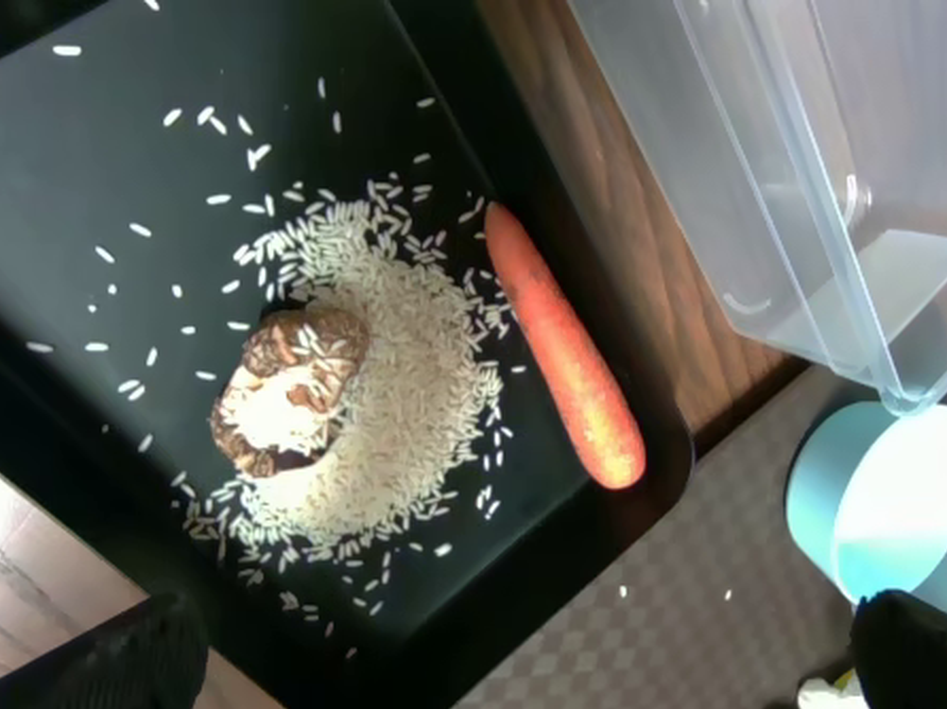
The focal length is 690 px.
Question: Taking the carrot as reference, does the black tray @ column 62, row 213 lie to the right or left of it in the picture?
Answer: Left.

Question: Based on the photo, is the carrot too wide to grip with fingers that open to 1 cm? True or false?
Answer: True.

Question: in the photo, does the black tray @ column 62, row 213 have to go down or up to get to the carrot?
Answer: Down.

